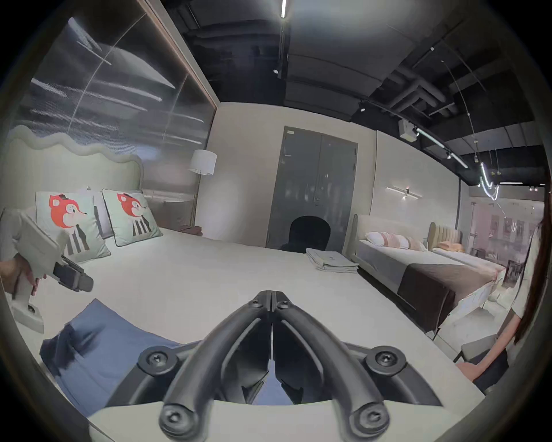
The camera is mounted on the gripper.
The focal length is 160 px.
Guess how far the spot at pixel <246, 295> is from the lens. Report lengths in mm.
569

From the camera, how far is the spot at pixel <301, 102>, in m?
2.444

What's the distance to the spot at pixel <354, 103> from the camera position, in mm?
2057

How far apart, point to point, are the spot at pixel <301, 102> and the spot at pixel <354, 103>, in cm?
95.5

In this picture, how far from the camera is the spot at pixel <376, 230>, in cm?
262.6

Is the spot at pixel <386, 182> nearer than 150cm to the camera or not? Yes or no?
no

